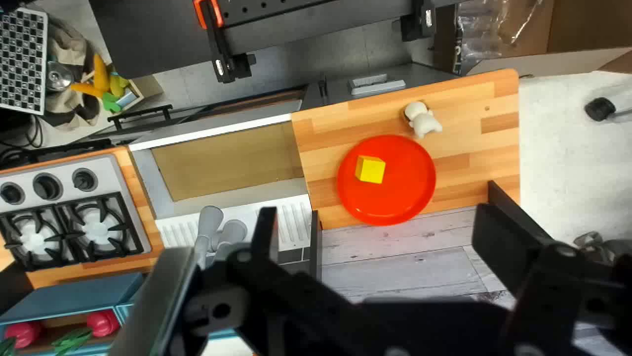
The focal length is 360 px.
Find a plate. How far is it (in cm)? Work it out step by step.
Pixel: (404, 177)
Endpoints: (336, 180), (436, 180)
Size in pixels = 436 − 336 = 100 px
Physical size ≈ 18.7 cm
Distance = focal length × physical size / size in pixels = 360 × 18.7 / 100 = 67.3 cm
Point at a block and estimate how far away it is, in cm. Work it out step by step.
Pixel: (371, 169)
Endpoints: (355, 167), (384, 172)
Size in pixels = √((384 − 355)² + (172 − 167)²) = 29 px
Physical size ≈ 5.4 cm
Distance = focal length × physical size / size in pixels = 360 × 5.4 / 29 = 67.0 cm
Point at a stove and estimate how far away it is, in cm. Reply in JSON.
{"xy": [69, 218], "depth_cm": 75.4}
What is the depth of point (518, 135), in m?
0.66
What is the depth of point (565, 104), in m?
1.13
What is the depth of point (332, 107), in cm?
65.9
